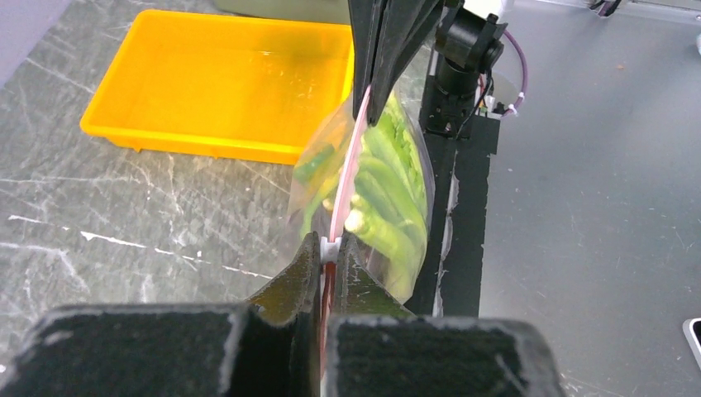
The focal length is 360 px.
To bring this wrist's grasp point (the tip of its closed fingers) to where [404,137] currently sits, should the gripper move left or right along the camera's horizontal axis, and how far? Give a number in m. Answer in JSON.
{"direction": "right", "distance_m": 0.042}

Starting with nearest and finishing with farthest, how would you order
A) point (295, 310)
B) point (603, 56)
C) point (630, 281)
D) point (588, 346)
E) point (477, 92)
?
point (295, 310)
point (588, 346)
point (630, 281)
point (477, 92)
point (603, 56)

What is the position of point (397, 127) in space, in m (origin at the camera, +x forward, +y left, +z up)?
(0.226, -0.030, 0.046)

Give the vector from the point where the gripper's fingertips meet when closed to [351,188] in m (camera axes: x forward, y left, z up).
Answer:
(0.023, -0.007, 0.023)

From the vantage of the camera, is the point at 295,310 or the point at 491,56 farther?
the point at 491,56

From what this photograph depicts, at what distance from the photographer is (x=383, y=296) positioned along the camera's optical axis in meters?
0.084

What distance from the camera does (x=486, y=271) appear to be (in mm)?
466

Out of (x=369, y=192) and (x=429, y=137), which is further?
(x=429, y=137)

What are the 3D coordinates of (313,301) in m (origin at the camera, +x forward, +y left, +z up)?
(0.083, 0.008, -0.023)

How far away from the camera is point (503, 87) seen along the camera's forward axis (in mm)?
592

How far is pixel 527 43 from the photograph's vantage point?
0.634m

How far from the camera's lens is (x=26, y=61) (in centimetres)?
62.7

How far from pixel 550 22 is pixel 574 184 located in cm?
33.8

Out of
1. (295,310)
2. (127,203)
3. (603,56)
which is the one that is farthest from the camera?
(603,56)

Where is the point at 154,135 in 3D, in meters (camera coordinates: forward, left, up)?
(0.488, 0.268, 0.090)

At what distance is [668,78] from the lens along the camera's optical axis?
23.67 inches

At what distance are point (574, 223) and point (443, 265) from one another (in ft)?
0.656

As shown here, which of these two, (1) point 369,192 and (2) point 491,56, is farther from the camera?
(2) point 491,56

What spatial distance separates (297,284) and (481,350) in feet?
0.214

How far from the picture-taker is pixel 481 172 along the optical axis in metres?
0.525

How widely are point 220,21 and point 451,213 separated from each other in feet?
1.573

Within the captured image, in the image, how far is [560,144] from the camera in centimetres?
54.6

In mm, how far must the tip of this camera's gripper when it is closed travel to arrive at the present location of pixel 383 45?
98

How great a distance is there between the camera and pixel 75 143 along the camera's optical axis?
0.556m

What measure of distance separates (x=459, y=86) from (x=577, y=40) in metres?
0.287

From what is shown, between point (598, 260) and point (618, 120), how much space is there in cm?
24.9

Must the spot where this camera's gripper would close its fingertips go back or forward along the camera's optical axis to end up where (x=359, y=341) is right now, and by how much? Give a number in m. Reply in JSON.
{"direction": "back", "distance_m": 0.117}
